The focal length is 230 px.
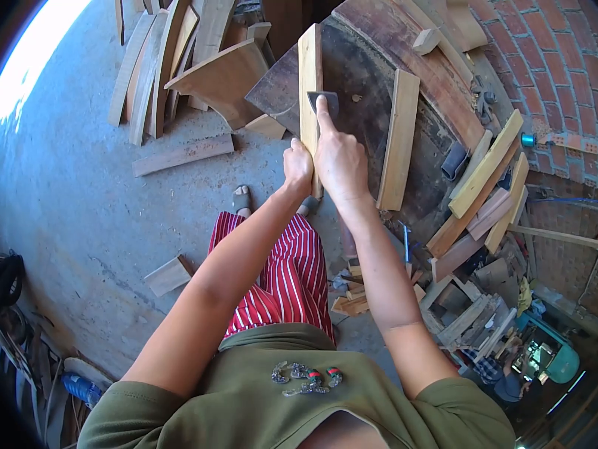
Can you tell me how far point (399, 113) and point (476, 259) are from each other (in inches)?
23.01

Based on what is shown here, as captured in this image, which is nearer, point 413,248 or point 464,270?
point 464,270

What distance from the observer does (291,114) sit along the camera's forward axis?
1.303 feet

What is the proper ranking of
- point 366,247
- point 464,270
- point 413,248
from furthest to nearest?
point 413,248
point 464,270
point 366,247

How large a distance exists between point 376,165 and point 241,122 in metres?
0.773

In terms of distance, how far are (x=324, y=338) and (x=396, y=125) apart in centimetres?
44.1

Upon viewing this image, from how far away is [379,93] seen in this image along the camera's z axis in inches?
16.27

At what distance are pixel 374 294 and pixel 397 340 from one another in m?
0.076

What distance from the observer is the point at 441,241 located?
1.745 feet

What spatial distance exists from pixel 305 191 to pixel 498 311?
1596 millimetres

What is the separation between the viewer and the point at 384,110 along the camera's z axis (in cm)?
42.8

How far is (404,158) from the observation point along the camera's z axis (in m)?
0.446

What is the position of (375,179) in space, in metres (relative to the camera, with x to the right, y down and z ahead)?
(0.165, -0.097, 0.474)

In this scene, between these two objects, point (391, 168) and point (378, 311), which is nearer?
point (378, 311)

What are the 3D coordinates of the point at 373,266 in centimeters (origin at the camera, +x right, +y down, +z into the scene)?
(9.9, 5.6, 29.2)

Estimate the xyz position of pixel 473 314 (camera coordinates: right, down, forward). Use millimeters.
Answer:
(1127, 595, 1099)

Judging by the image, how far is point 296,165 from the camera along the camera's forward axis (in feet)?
1.235

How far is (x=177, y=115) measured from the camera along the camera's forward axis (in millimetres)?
918

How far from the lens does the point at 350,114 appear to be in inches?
16.57

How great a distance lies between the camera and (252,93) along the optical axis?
0.372 meters

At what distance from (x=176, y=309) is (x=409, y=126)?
517 mm

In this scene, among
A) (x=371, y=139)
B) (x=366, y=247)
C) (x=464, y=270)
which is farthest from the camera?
(x=464, y=270)

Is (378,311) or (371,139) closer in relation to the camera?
(378,311)
